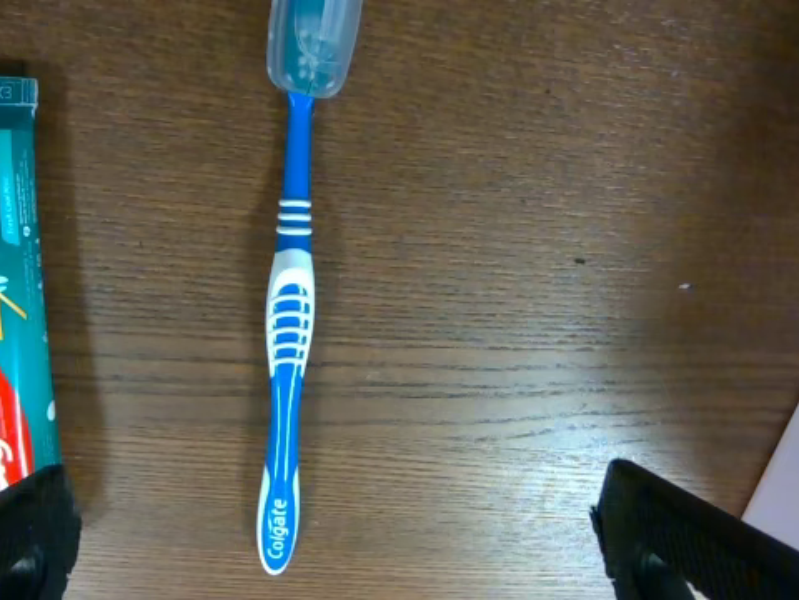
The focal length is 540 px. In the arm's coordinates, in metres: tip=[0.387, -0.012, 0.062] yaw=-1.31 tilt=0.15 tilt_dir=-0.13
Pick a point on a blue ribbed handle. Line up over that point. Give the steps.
Blue ribbed handle: pixel (292, 289)
Where the gripper would land: (326, 339)
Error right in the image: about -0.009 m
Error up in the image: about 0.021 m
Image right, in the arm's axes = (cos(yaw), sin(yaw)) = (cos(-1.31), sin(-1.31)) = (0.258, -0.966)
Image up, in the arm's axes = (-sin(yaw), cos(yaw)) = (0.966, 0.258)
Move = error right * image right + error up * image up = -0.009 * (0.258, -0.966) + 0.021 * (0.966, 0.258) = (0.018, 0.014) m
Goal = tip + move = (0.387, -0.012) + (0.018, 0.014) = (0.405, 0.002) m
Distance to move = sqrt(0.018^2 + 0.014^2) = 0.023 m
Already lined up (within 0.02 m)? 0.023 >= 0.02, so no
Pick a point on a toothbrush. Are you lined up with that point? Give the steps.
Toothbrush: pixel (325, 59)
Where the gripper would land: (326, 339)
Error right in the image: about -0.001 m
Error up in the image: about 0.076 m
Image right, in the arm's axes = (cos(yaw), sin(yaw)) = (cos(-1.31), sin(-1.31)) = (0.258, -0.966)
Image up, in the arm's axes = (-sin(yaw), cos(yaw)) = (0.966, 0.258)
Move = error right * image right + error up * image up = -0.001 * (0.258, -0.966) + 0.076 * (0.966, 0.258) = (0.073, 0.021) m
Goal = tip + move = (0.387, -0.012) + (0.073, 0.021) = (0.460, 0.009) m
Distance to move = sqrt(0.073^2 + 0.021^2) = 0.076 m
Lined up (within 0.02 m)? 0.076 >= 0.02, so no
